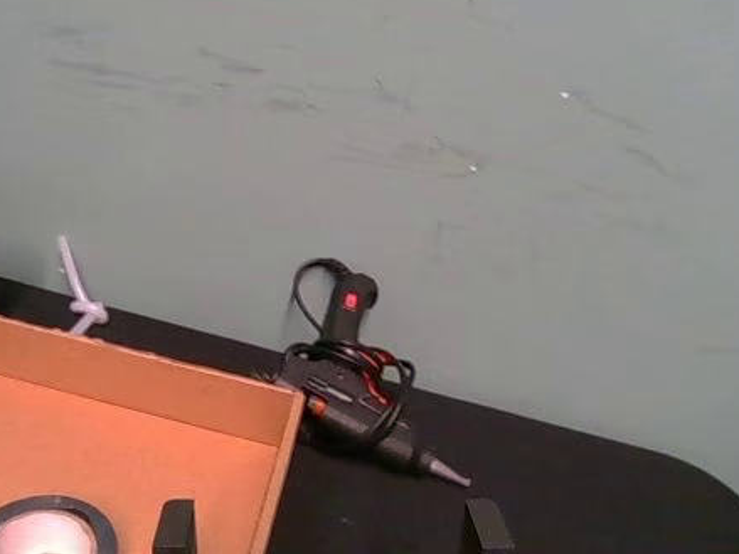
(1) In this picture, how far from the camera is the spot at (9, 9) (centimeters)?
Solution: It's about 39.7 cm away.
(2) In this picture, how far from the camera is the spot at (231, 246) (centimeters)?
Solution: It's about 44.0 cm away.
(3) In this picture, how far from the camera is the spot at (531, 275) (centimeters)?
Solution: It's about 42.3 cm away.
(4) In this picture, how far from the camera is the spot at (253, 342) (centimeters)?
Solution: It's about 46.8 cm away.
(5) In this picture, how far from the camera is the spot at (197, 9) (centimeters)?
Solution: It's about 38.4 cm away.
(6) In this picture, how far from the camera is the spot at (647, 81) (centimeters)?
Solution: It's about 37.4 cm away.
